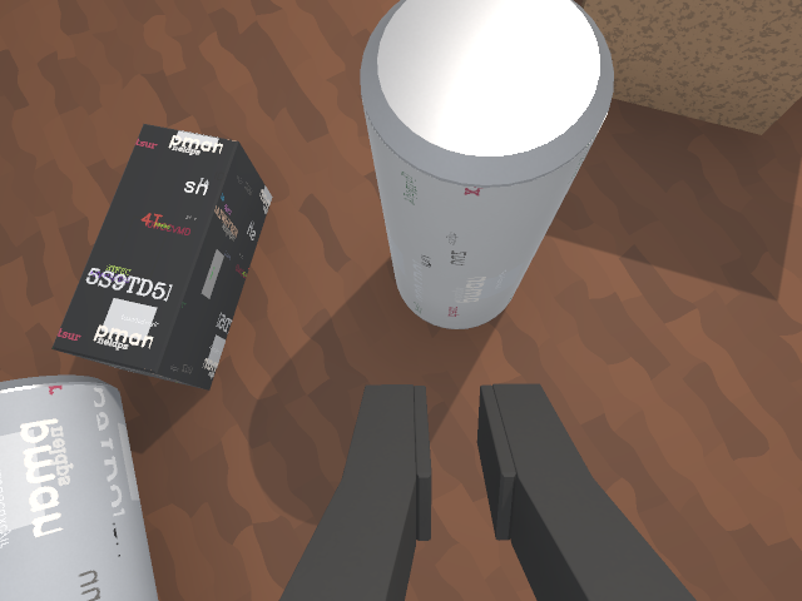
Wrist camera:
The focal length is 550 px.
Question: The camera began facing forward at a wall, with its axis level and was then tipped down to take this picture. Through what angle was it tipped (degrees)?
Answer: 74°

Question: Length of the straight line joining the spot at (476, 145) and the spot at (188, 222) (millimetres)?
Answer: 131 mm

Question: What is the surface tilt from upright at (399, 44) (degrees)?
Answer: 90°

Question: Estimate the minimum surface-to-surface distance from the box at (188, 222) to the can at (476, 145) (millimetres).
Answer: 64 mm

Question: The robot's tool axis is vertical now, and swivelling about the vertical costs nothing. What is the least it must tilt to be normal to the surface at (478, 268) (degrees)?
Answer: 90°

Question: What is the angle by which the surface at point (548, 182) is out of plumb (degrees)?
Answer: 0°

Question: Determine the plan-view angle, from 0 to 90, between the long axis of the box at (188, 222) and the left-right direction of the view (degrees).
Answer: 77°

